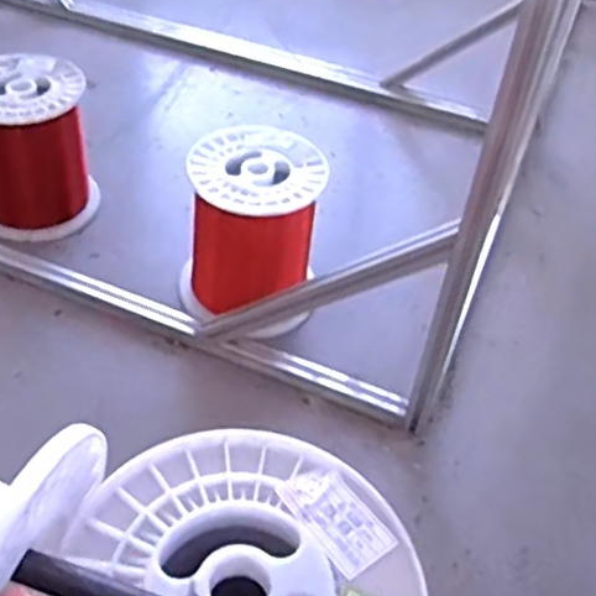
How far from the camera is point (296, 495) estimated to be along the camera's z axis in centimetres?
48.7

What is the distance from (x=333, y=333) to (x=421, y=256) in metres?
0.32

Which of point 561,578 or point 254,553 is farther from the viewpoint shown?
point 561,578

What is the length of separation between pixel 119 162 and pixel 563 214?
0.82 meters

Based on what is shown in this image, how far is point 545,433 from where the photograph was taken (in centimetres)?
109.8

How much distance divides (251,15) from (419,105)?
523mm

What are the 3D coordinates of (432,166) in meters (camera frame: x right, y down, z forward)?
(0.269, -0.265, 1.599)

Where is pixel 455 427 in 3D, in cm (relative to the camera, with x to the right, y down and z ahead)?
(21.0, 17.1, 109.5)

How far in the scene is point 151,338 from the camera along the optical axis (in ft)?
3.79

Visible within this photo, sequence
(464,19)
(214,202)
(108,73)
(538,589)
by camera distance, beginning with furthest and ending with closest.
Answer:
(464,19) → (108,73) → (214,202) → (538,589)

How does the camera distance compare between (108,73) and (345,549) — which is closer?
(345,549)

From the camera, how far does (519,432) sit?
1.10 m

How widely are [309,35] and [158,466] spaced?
5.116 ft

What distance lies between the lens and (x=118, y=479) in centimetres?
48.8

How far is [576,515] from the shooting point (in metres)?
1.02

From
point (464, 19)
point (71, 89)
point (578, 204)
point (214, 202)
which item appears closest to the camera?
point (214, 202)

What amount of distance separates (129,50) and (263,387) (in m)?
1.00

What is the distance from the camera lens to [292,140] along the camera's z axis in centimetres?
114.9

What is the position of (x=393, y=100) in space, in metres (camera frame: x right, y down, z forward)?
(0.202, -0.417, 1.668)

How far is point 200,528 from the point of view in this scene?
1.516ft

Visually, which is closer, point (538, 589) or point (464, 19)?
point (538, 589)

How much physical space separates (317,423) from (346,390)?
62mm

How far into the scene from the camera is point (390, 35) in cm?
191.1
